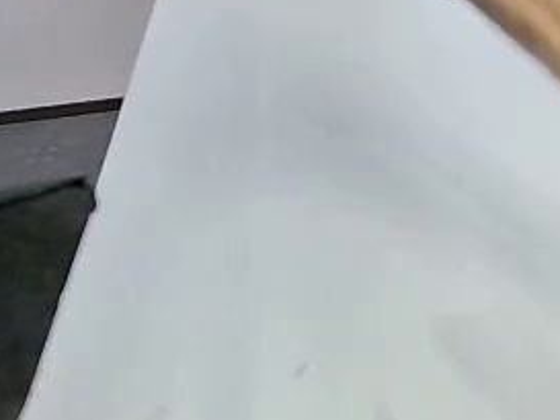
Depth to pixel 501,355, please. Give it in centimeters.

27.3 centimeters

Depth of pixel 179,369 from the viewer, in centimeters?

29.7 centimeters

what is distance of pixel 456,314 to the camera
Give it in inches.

11.6 inches

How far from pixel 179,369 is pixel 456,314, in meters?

0.132 meters

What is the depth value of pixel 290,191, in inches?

15.2 inches

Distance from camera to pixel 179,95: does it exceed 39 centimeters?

Yes

